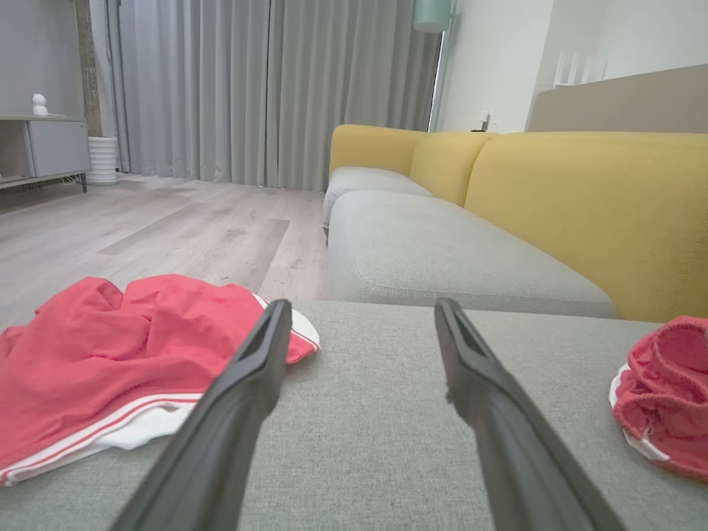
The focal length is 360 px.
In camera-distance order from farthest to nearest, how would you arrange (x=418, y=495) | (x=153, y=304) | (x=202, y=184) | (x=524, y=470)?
1. (x=202, y=184)
2. (x=153, y=304)
3. (x=418, y=495)
4. (x=524, y=470)

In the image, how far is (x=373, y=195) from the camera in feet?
4.757

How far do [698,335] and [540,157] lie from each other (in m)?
1.034

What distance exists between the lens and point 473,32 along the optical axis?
2619 millimetres

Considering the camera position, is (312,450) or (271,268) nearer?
(312,450)

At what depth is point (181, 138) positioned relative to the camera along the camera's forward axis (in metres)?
3.463

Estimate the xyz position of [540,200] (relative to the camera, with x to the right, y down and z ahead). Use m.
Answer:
(0.572, -0.200, 1.096)

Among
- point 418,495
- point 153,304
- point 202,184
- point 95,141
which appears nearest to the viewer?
point 418,495

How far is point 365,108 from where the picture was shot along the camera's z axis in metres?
3.528

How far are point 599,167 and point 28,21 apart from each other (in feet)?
11.043

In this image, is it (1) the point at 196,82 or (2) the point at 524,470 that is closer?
(2) the point at 524,470

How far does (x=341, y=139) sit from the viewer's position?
2975mm

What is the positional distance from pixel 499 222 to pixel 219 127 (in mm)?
3023

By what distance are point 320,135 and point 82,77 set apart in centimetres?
191.0

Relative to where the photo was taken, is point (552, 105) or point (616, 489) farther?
point (552, 105)

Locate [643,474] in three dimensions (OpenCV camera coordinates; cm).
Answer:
(20.2, 14.6, 23.3)

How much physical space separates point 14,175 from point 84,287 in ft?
8.239

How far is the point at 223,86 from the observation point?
11.059ft

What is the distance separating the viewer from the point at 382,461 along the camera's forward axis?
0.756 ft

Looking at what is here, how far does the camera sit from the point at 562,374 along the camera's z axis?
13.31 inches

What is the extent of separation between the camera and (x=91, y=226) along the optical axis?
72.86 inches

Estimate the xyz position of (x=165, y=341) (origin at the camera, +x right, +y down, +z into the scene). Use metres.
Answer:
(-0.155, 0.063, 0.295)

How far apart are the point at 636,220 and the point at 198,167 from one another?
3.626 metres
